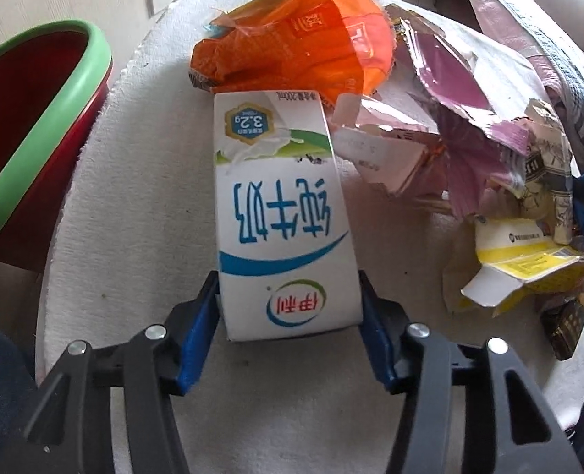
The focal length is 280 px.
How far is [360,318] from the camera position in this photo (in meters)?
0.098

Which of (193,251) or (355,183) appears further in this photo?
(355,183)

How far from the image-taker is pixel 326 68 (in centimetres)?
14.0

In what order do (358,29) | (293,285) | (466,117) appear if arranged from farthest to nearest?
1. (358,29)
2. (293,285)
3. (466,117)

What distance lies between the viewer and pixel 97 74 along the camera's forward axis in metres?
0.132

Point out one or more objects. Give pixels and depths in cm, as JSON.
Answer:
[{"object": "orange bag", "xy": [303, 41], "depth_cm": 12.4}, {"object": "white milk carton", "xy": [281, 211], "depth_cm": 10.5}, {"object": "white-clothed table", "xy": [129, 203], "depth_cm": 13.4}, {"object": "yellow box", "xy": [519, 257], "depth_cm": 11.9}]

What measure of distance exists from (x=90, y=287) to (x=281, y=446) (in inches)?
4.90

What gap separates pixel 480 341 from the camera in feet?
0.466

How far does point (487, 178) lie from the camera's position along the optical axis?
8.0 centimetres

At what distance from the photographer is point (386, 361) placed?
0.073 meters

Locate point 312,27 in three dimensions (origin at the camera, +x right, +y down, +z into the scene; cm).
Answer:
(1.1, -10.8, 11.6)

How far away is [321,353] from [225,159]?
0.100 metres

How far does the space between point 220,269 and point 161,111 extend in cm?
12.0

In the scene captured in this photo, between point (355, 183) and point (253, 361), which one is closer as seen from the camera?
point (253, 361)

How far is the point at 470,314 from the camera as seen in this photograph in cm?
14.7

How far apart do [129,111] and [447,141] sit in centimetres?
18.1

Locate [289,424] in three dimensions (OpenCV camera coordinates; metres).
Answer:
(-0.001, 0.093, 0.116)

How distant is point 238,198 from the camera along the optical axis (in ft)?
0.346
